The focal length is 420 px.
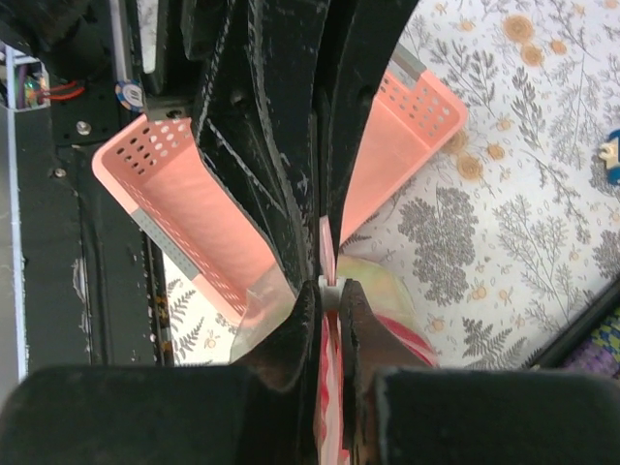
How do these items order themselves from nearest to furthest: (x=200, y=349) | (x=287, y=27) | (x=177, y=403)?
(x=177, y=403), (x=287, y=27), (x=200, y=349)

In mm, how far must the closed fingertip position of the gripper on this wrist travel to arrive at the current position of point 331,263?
12

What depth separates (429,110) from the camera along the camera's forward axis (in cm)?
42.6

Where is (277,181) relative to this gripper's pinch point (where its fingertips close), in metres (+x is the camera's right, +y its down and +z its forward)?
(-0.020, -0.038, 0.002)

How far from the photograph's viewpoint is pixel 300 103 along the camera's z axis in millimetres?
125

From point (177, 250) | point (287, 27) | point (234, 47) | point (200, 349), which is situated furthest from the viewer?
point (200, 349)

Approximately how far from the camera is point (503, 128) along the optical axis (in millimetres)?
482

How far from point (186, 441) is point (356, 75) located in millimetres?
121

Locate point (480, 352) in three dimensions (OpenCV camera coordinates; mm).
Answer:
(177, 125, 423)

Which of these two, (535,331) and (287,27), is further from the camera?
(535,331)

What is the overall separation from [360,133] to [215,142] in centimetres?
5.8

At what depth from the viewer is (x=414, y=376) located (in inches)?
1.28

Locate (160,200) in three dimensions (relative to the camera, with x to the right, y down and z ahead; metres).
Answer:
(-0.158, -0.034, 0.454)

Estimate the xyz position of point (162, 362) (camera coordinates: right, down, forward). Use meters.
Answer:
(-0.148, 0.131, 0.428)

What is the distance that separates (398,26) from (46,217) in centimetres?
44.5

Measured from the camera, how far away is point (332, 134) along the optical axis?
13.8 cm

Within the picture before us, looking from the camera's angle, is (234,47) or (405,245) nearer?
(234,47)

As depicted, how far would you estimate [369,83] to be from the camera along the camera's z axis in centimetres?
13.5

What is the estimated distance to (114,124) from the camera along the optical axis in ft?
1.536

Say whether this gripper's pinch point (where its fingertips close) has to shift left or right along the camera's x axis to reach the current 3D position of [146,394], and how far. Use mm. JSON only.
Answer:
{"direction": "left", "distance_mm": 21}

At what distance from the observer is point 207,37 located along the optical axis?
0.127 m

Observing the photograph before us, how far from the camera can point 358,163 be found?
0.467m

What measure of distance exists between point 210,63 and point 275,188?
0.047 meters

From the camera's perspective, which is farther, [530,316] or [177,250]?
[530,316]

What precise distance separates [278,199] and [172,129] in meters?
0.313

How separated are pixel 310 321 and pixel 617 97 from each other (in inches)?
22.66

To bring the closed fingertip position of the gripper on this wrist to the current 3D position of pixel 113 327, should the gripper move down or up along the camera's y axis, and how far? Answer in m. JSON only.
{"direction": "down", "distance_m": 0.075}
